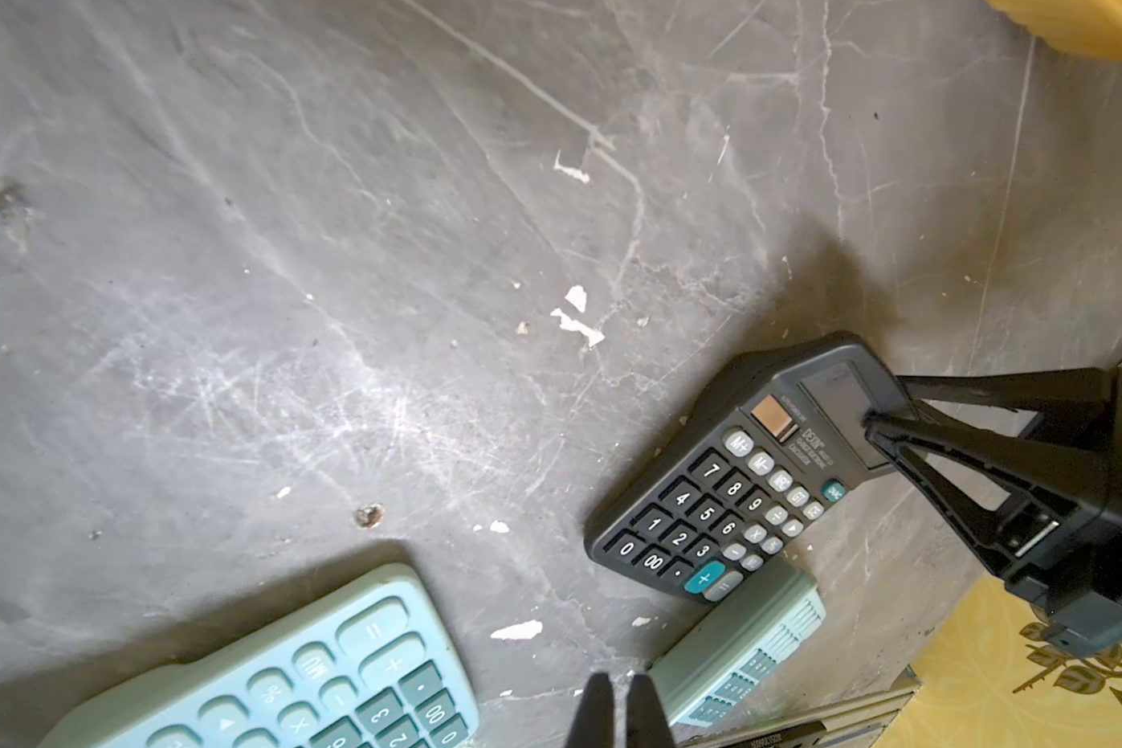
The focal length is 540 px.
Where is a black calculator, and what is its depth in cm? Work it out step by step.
Position in the image: (771, 451)
Opposite edges: (610, 568), (880, 362)
Size in pixels = sqrt((880 - 610)^2 + (568 - 362)^2) = 340 px
Actual size: about 14.7 cm
Distance = focal length * actual size / size in pixels = 540 * 14.7 / 340 = 23.3 cm
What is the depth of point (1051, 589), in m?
0.213
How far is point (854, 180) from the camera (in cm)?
22.2
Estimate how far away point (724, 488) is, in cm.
24.8
